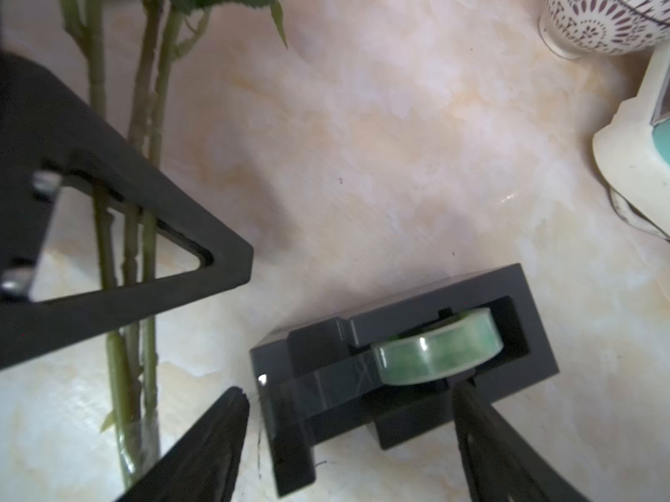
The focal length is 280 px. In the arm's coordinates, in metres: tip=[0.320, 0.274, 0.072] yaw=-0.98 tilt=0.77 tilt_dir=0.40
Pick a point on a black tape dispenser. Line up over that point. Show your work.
Black tape dispenser: at (402, 381)
Spot straight below the gripper: (348, 399)
Error right in the image ≈ 0.018 m
Error up in the image ≈ 0.006 m
Image right, in the arm's axes = (cos(yaw), sin(yaw)) = (cos(-0.98), sin(-0.98)) = (0.557, -0.830)
Image up, in the arm's axes = (-sin(yaw), cos(yaw)) = (0.830, 0.557)
Move = error right × image right + error up × image up = 0.018 × (0.557, -0.830) + 0.006 × (0.830, 0.557) = (0.015, -0.012) m
Goal = tip + move = (0.320, 0.274) + (0.015, -0.012) = (0.335, 0.262) m
Length of the move = √(0.015² + (-0.012)²) = 0.019 m
Lined up to begin with (within 0.02 m)? 0.019 < 0.02, so yes
